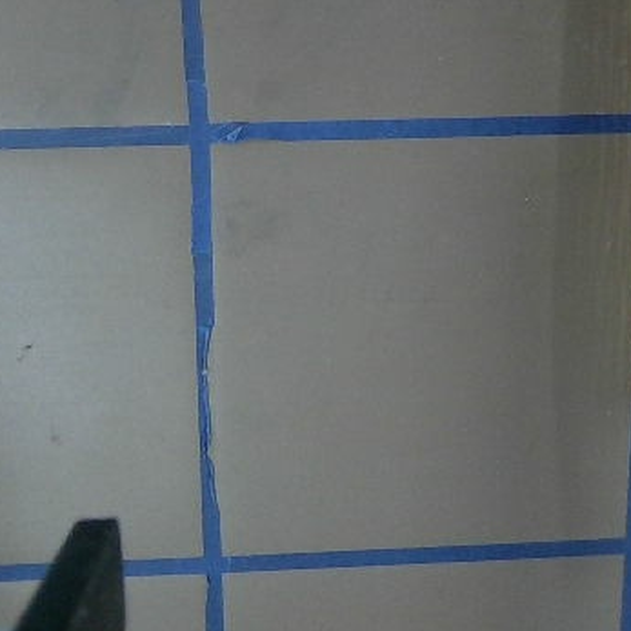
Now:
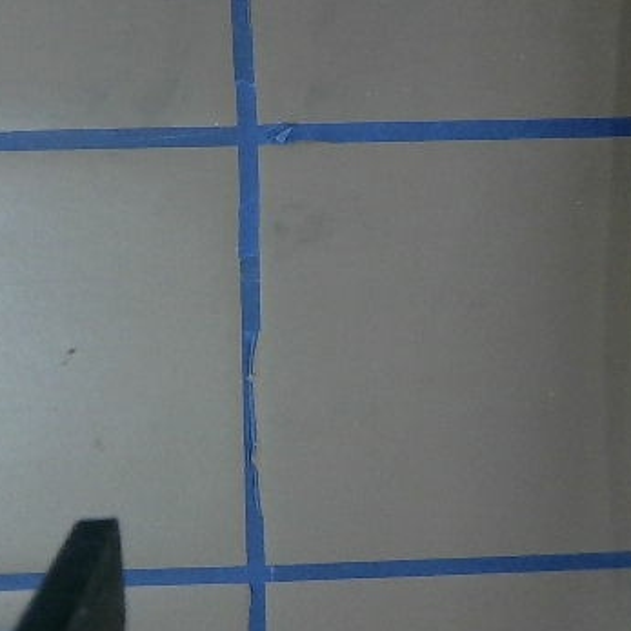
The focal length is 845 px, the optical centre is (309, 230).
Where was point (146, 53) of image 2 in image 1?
[98, 53]
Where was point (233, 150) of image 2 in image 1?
[185, 148]
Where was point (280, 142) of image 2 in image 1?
[232, 141]
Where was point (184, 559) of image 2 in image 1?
[142, 551]
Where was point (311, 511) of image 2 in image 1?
[267, 503]
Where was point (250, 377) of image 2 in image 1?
[204, 372]
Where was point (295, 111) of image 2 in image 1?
[246, 110]
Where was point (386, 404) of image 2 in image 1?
[339, 398]
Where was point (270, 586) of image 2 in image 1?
[226, 577]
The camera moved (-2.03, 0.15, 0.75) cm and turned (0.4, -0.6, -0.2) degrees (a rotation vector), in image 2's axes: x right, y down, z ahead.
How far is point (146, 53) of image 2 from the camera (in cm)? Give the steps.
Match in image 1: (98, 53)
Lens distortion: small
Corrected for the turn = (98, 53) rotated by (-0.4, 0.6, 0.2) degrees = (108, 59)
Disparity in x = 108 - 146 = -38 px
Pixels from centre = 108 - 309 = -201 px
Depth = (focal length · move right - pixels from centre · move ahead) / disparity = (845 · (-2.03) - (-201) · 0.75) / (-38) = (-1715.35 - (-150.75)) / (-38) = -1564.6 / (-38) = 41.2 cm
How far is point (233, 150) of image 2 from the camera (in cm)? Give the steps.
Match in image 1: (185, 148)
Lens distortion: small
Corrected for the turn = (185, 148) rotated by (-0.4, 0.6, 0.2) degrees = (194, 154)
Disparity in x = 194 - 233 = -39 px
Pixels from centre = 194 - 309 = -115 px
Depth = (focal length · move right - pixels from centre · move ahead) / disparity = (845 · (-2.03) - (-115) · 0.75) / (-39) = (-1715.35 - (-86.25)) / (-39) = -1629.1 / (-39) = 41.8 cm
